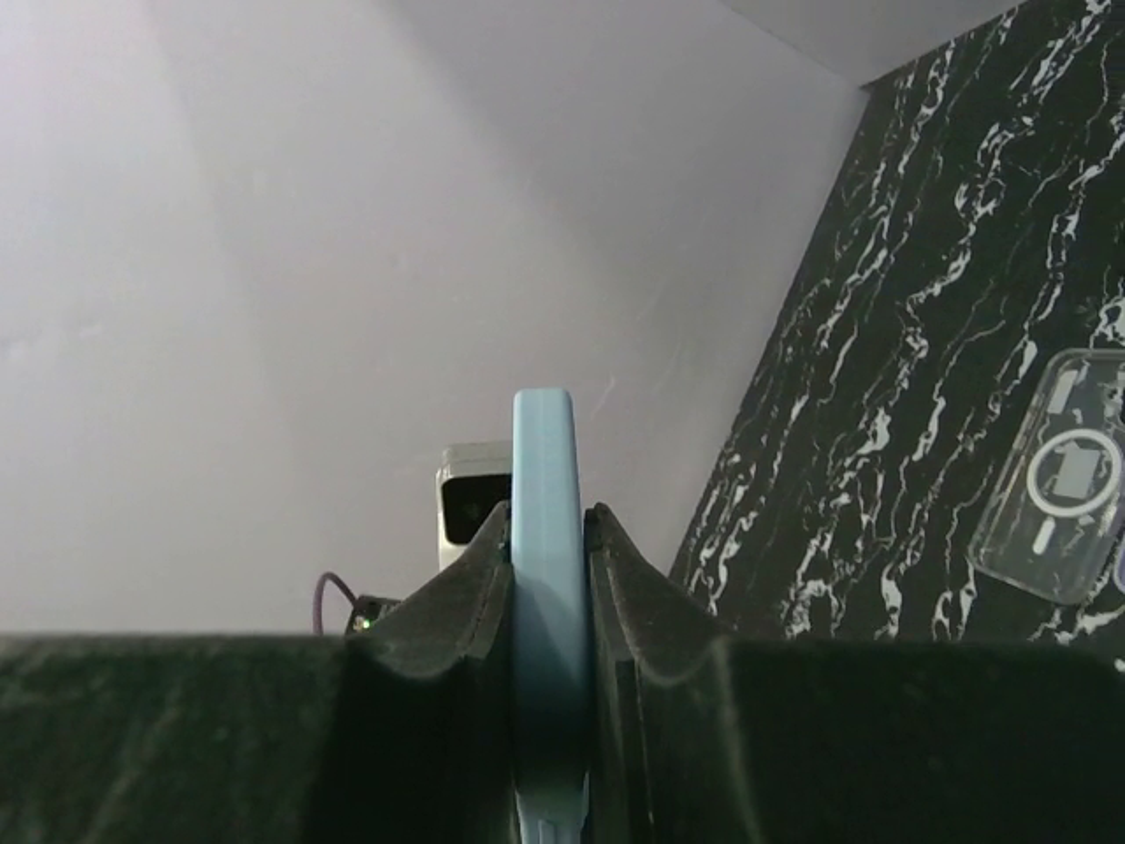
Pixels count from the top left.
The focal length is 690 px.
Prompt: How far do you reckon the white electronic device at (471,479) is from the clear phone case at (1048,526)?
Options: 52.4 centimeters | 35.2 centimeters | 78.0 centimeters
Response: 35.2 centimeters

